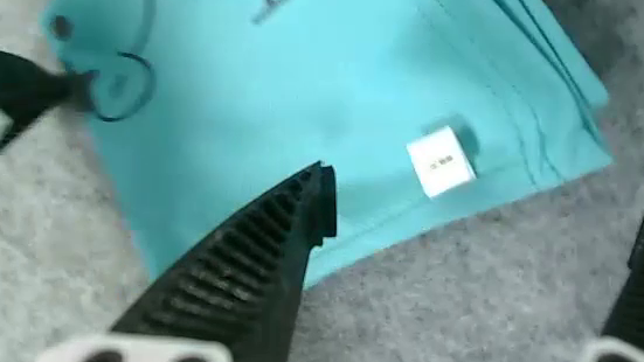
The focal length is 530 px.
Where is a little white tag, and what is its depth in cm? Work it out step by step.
Location: (441, 161)
Edges: (428, 135), (452, 188)
Span in pixels = sqrt((452 - 428)^2 + (188 - 135)^2) = 58 px
Actual span: about 1.8 cm
Distance from the camera = focal length * actual span / span in pixels = 530 * 1.8 / 58 = 16.4 cm
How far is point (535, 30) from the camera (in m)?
0.145
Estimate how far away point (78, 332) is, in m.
0.250
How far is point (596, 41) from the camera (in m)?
0.160
